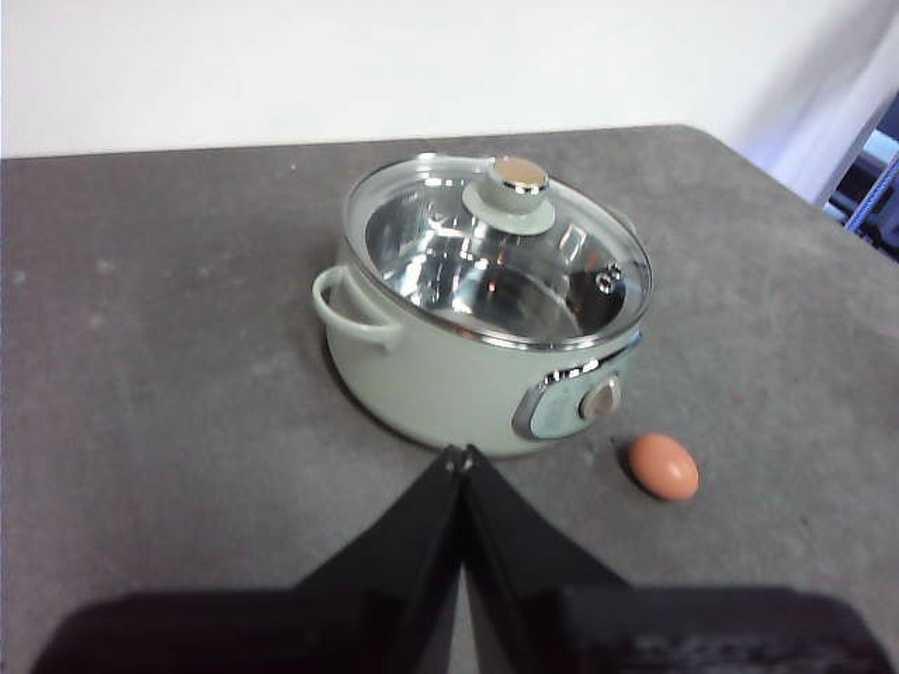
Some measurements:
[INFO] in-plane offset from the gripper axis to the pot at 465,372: Right: 0.4 centimeters and down: 9.4 centimeters.
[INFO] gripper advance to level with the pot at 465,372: 26.4 centimeters.
